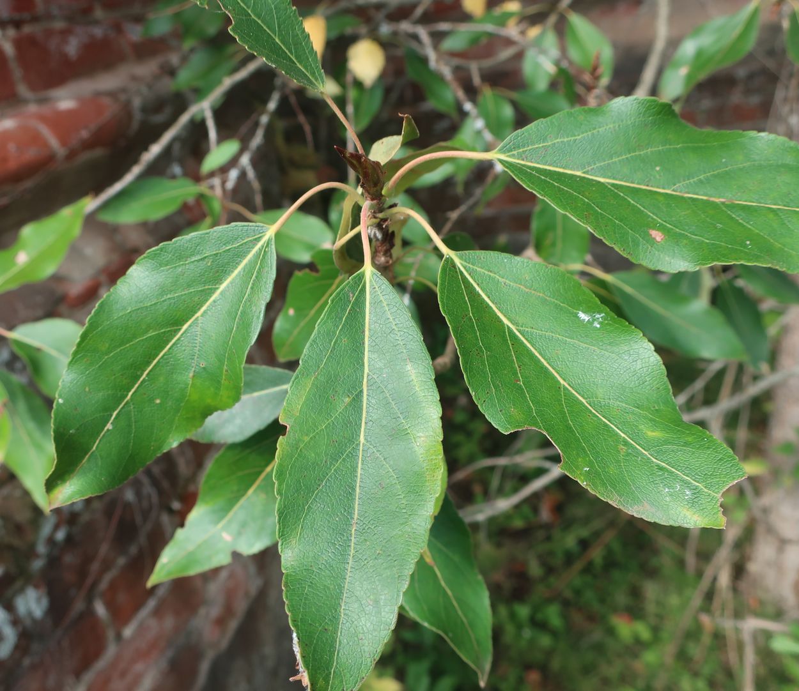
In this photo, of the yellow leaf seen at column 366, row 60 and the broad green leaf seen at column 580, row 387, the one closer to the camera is the broad green leaf.
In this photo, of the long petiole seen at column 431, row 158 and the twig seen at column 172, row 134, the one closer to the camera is the long petiole.
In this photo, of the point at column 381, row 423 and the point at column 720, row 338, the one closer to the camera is the point at column 381, row 423.
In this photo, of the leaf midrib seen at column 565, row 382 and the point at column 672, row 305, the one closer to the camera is the leaf midrib seen at column 565, row 382.
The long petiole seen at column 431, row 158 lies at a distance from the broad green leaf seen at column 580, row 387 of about 8.0 centimeters.
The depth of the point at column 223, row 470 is 28.6 centimeters.
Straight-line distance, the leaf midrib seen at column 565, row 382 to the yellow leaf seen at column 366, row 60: 28.4 centimeters.
